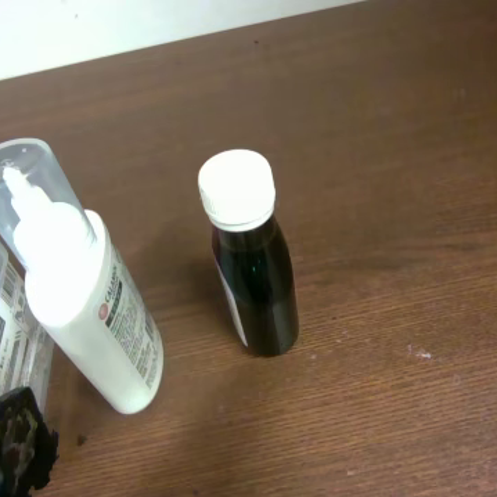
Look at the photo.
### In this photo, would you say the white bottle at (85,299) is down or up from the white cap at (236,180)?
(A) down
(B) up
A

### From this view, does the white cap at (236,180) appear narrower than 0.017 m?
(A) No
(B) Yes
A

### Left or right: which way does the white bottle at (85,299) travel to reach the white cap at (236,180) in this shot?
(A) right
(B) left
A

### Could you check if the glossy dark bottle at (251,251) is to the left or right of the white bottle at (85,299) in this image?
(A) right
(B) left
A

